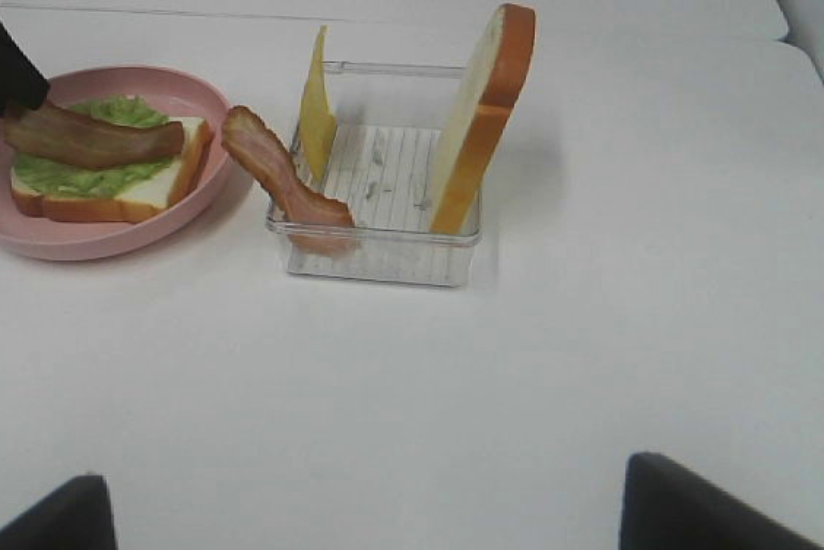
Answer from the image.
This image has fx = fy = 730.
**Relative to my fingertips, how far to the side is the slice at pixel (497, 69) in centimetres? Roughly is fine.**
8 centimeters right.

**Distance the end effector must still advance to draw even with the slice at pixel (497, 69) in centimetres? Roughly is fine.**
32 centimeters.

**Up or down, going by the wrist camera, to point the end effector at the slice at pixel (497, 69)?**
Up.

